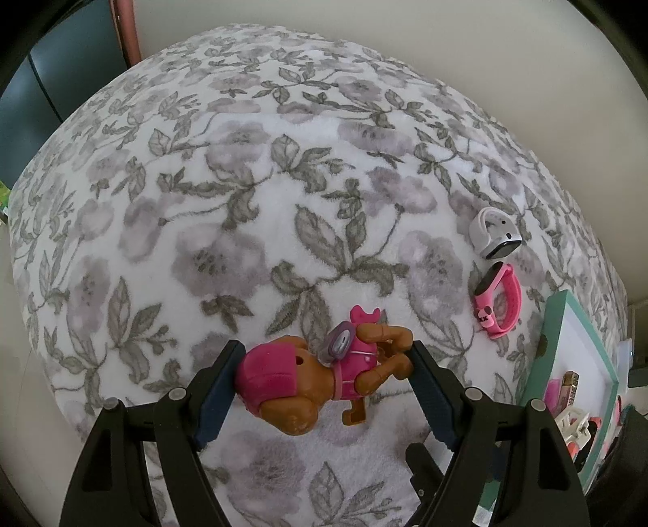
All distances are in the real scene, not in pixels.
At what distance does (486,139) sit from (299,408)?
389 mm

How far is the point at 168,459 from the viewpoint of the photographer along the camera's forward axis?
0.04 meters

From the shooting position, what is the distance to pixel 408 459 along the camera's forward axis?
12.3 cm

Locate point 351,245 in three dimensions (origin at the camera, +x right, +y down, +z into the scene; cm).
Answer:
(2.1, -2.4, 17.7)

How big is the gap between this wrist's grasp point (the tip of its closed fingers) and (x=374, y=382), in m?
0.04

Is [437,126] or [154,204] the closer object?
[154,204]

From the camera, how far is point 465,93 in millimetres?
309

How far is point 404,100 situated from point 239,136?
0.22 meters

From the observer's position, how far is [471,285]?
0.595 ft

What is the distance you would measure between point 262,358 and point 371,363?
46 mm

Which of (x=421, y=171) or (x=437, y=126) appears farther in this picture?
(x=437, y=126)

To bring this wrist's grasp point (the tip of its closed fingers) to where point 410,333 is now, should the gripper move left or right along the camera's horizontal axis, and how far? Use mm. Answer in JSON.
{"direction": "right", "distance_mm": 41}

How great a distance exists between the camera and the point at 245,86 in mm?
232

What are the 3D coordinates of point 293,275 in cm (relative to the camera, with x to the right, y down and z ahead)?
(-2.0, -0.2, 16.5)

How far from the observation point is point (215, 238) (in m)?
0.17

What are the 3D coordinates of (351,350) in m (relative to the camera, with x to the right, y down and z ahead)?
(0.012, 0.030, 0.102)

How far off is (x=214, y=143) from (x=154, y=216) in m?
0.09

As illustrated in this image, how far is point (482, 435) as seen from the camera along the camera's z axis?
0.05 metres

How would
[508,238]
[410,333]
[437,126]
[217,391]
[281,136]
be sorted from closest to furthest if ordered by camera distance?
[217,391] → [410,333] → [508,238] → [281,136] → [437,126]

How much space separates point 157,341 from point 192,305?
0.04 m

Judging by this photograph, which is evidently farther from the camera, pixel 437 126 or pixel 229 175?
pixel 437 126

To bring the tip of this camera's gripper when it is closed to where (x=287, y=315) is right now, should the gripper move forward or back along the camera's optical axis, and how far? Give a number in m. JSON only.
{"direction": "forward", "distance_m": 0.026}

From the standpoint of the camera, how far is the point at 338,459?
13.1cm

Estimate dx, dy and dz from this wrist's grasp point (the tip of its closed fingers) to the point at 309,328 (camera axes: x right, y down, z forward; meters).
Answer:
(-0.009, -0.003, 0.026)

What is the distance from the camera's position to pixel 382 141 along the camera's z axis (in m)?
0.21

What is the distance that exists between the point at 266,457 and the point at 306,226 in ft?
0.53

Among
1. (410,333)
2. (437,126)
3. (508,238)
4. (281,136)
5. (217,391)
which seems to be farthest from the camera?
(437,126)
